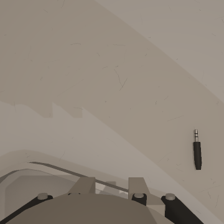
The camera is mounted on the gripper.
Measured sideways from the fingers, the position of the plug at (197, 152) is 86 millimeters to the right.
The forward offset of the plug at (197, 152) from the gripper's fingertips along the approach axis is 108 millimeters.
